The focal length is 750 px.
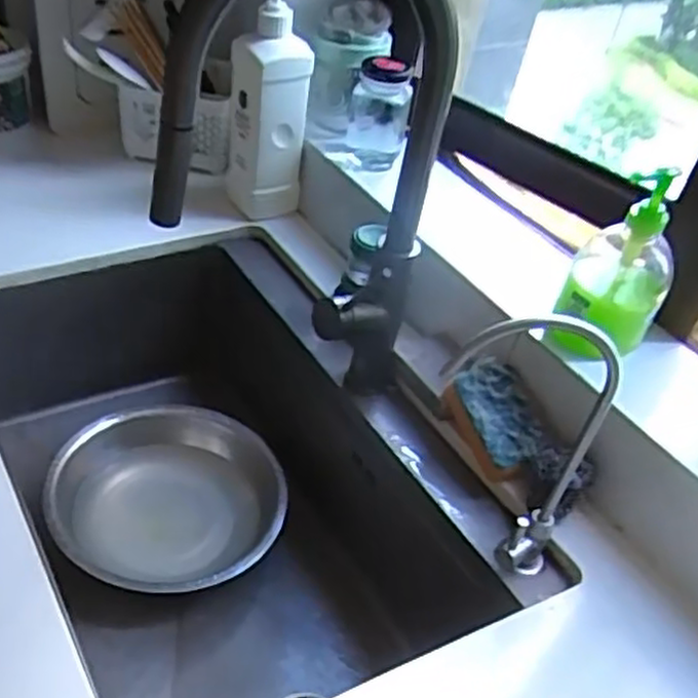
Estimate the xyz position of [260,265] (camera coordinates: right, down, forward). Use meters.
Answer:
(-0.124, -0.102, 1.000)

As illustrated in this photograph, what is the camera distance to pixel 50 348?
960mm

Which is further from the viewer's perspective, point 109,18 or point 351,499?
point 109,18

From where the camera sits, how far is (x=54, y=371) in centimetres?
97.7

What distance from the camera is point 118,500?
2.920ft

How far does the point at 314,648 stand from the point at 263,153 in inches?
24.42

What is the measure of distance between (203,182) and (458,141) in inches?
14.42

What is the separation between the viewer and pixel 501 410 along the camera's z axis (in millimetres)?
750

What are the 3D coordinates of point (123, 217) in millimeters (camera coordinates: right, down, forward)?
(-305, -168, 997)

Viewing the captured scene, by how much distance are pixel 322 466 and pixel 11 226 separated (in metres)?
0.494

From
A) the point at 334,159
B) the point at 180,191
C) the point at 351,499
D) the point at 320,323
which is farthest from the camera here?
the point at 334,159

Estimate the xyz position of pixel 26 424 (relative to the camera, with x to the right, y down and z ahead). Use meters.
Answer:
(-0.450, 0.106, 0.979)

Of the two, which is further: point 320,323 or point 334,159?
point 334,159

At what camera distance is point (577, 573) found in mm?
670

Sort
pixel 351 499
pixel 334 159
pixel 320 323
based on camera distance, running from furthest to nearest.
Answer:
pixel 334 159 > pixel 351 499 > pixel 320 323

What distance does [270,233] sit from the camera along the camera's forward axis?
105.1cm

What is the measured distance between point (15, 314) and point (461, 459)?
571 mm

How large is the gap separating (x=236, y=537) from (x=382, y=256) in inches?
14.80

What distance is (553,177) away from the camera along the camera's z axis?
1019 mm

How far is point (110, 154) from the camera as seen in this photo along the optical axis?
1.148 metres

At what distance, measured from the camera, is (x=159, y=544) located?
86.5 cm

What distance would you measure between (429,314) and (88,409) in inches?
19.42

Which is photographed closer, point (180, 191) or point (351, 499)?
point (180, 191)
